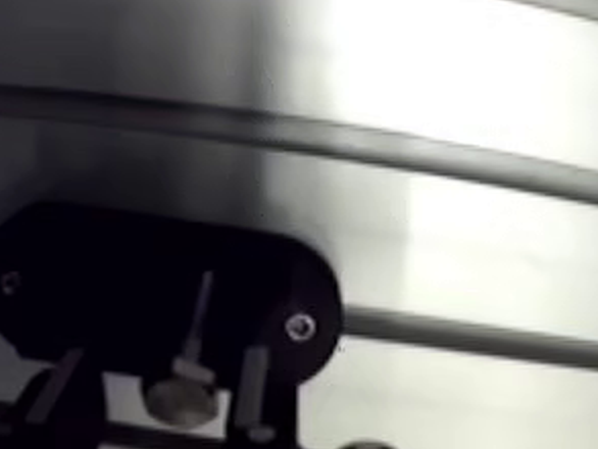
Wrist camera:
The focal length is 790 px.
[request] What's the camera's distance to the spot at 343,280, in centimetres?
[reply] 22 cm
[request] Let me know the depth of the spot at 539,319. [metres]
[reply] 0.22 m
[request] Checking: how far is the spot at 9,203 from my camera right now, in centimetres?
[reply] 21 cm
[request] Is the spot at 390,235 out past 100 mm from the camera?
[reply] yes
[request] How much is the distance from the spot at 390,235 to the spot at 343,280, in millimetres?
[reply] 18 mm
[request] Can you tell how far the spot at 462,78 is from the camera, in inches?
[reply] 8 in
